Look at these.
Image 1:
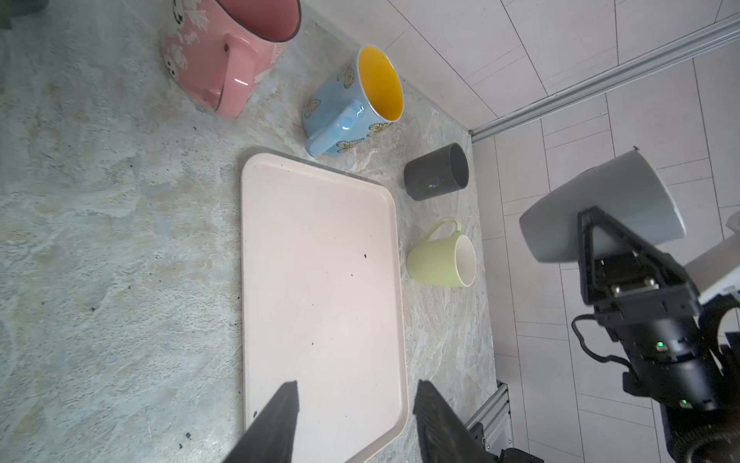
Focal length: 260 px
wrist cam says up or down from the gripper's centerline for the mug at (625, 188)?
up
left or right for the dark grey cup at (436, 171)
right
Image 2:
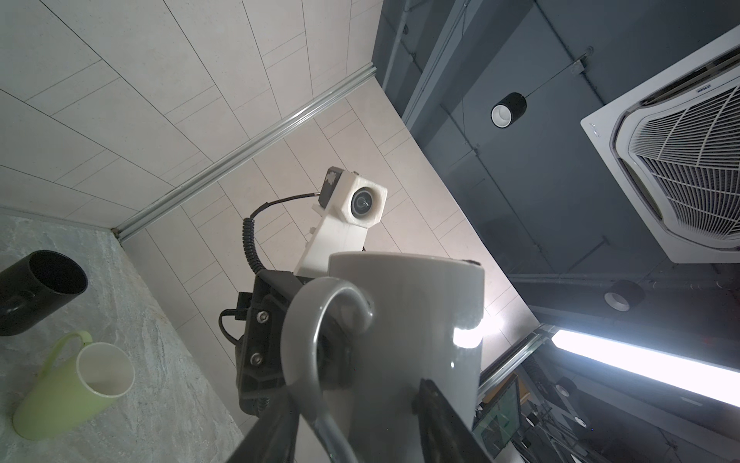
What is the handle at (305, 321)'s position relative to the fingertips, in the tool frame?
0.6 in to the left, then 1.2 in up, then 0.1 in forward
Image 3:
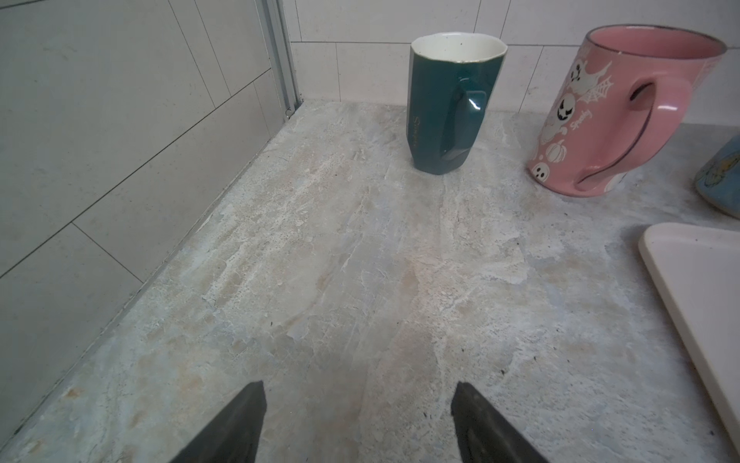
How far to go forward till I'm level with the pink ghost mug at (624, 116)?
approximately 6.3 in
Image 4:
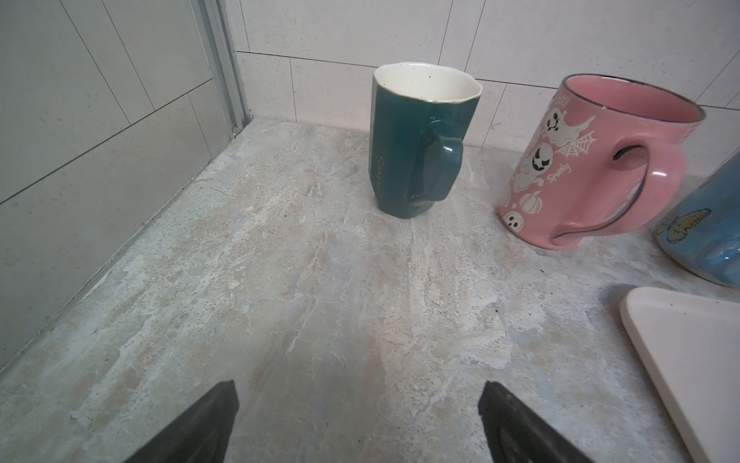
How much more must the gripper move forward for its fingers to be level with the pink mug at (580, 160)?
approximately 5.3 in
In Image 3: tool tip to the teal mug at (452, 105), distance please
approximately 9.2 in
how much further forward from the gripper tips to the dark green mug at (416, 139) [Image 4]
approximately 5.7 in
